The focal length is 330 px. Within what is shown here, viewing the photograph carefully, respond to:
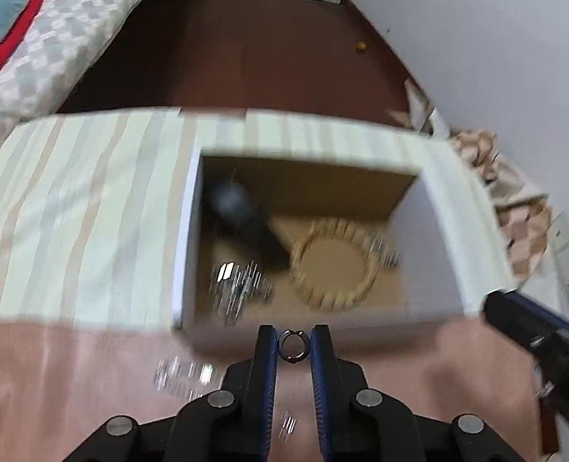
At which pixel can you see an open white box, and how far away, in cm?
(429, 259), 23.2 cm

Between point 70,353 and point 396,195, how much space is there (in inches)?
11.11

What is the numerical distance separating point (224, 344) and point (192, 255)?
0.192 ft

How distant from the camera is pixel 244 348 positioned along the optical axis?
0.209 metres

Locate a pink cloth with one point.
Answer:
[72,393]

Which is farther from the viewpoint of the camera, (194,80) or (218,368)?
(194,80)

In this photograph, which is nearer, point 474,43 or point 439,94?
point 474,43

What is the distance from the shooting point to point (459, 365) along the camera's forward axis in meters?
0.234

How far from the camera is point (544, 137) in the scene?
0.656 metres

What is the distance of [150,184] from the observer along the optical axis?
0.273 meters

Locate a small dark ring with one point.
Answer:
[293,348]

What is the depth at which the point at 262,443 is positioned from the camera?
0.060 metres

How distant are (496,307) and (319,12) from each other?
2105mm

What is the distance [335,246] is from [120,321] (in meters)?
0.179

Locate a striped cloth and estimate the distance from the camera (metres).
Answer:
(72,216), 0.242 metres

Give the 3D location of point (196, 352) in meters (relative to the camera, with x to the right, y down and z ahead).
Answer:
(-0.060, 0.081, 0.208)

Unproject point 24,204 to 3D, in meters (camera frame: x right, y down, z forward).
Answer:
(-0.242, -0.028, 0.238)

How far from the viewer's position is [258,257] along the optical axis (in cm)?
25.3

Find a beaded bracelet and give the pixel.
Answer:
(335, 268)

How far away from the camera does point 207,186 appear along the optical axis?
23.5cm

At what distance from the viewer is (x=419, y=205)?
245mm

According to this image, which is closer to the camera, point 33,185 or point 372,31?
point 33,185
